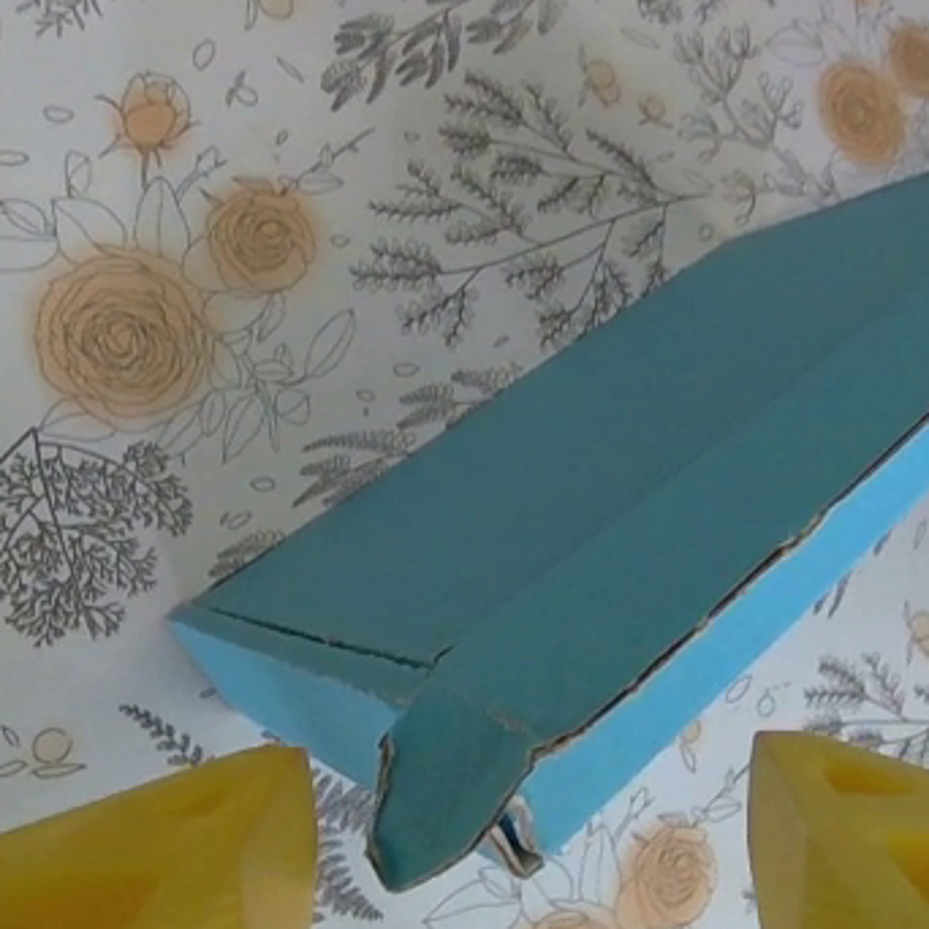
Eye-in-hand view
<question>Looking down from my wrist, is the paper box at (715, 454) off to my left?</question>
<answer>no</answer>
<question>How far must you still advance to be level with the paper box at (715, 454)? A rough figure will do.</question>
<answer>Roughly 6 cm ahead of the tips.</answer>
